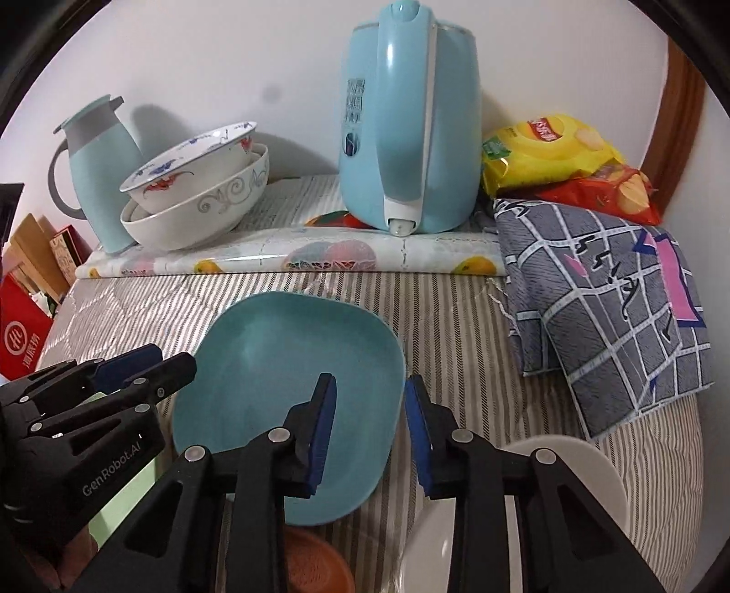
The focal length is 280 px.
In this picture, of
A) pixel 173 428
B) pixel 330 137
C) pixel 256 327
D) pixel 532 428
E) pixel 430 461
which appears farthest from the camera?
pixel 330 137

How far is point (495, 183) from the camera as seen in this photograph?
250 millimetres

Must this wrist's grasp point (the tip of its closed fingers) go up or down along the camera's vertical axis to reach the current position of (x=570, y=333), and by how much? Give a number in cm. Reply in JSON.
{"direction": "up", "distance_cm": 2.3}

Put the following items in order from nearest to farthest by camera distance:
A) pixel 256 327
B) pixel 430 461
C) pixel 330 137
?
pixel 430 461, pixel 256 327, pixel 330 137

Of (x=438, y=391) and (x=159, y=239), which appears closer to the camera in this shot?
(x=438, y=391)

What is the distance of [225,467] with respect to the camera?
63 mm

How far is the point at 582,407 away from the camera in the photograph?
0.126 metres

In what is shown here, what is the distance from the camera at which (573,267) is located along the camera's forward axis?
0.162 metres

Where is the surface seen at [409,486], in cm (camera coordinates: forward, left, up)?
(14.6, -2.3, -10.6)

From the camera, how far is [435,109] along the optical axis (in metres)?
0.168

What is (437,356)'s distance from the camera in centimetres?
19.6

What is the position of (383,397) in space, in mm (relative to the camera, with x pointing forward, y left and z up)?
(164, -8, -52)

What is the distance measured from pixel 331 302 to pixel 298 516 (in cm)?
13.7

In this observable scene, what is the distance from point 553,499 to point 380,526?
0.400 ft

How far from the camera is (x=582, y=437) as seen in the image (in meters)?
0.147

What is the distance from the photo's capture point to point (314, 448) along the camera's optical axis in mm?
74

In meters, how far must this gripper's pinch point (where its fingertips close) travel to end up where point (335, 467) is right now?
0.064

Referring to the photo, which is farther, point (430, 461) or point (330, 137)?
point (330, 137)

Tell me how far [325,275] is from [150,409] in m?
0.186

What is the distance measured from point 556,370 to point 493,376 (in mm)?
57

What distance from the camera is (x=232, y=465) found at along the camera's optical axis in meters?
0.064

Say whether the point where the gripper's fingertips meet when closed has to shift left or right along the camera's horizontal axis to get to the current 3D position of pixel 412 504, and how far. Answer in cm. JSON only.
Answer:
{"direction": "right", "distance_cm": 2.4}

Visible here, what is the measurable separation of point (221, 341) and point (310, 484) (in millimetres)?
158

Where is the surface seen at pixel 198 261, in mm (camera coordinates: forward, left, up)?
(238, 171, 50)

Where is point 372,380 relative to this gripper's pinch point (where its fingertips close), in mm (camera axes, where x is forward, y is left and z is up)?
(47, 0, -7)

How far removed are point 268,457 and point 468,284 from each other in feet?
0.687

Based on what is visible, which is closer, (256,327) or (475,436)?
(475,436)
